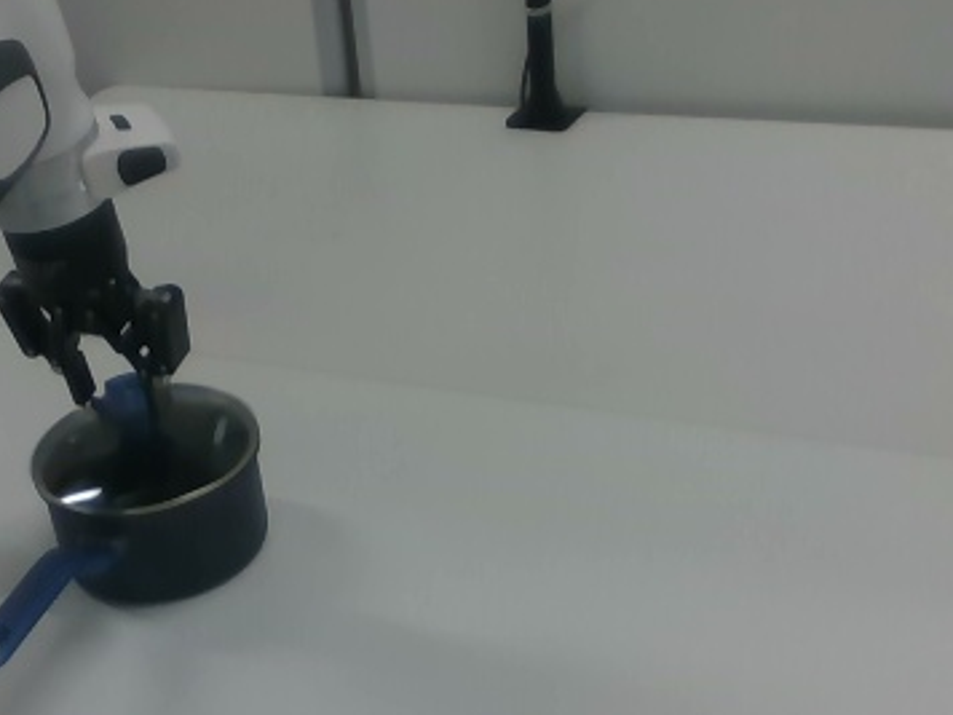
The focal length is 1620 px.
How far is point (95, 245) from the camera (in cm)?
105.1
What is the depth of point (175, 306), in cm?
108.8
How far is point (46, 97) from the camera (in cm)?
97.5
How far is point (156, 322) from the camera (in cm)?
108.1
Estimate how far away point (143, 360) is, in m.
1.113
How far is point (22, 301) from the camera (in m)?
1.131
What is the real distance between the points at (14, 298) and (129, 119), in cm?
16.3
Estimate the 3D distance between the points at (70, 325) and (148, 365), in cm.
6.1
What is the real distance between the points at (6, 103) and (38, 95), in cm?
3.3
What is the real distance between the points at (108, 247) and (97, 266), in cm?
1.4
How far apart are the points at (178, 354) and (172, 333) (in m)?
0.023
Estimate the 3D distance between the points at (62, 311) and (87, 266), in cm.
5.7
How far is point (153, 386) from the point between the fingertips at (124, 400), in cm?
4.5
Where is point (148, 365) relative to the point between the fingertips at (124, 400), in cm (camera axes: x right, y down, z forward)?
2.3, -2.2, -5.6
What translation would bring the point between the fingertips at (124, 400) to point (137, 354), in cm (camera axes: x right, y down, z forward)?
1.6, -2.9, -5.9
